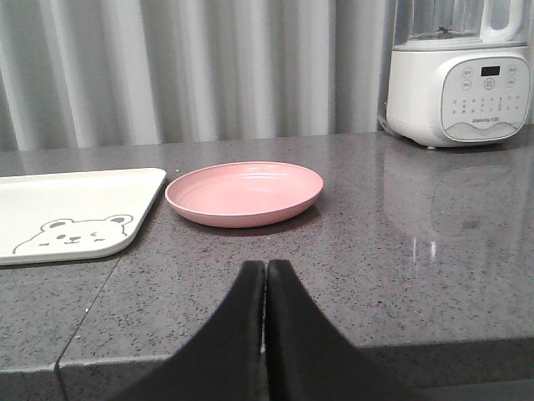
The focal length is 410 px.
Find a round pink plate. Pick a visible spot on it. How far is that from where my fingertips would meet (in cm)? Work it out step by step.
Where the fingertips would meet: pixel (267, 292), depth ≈ 12.0 cm
Round pink plate: pixel (245, 194), depth ≈ 54.2 cm
Ahead = object depth − fingertip depth = 54.2 − 12.0 = 42.2 cm
Right of the fingertips ≈ -2.8 cm
Down from the fingertips ≈ -2.3 cm
Distance = √(ahead² + right² + down²) = √(42.2² + (-2.8)² + (-2.3)²) = 42.4 cm
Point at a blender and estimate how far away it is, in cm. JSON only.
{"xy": [460, 77], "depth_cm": 64.2}
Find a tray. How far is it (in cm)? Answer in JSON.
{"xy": [65, 216], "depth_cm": 50.3}
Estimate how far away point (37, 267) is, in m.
0.402
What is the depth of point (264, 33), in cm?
81.5
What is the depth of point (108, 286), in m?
0.365
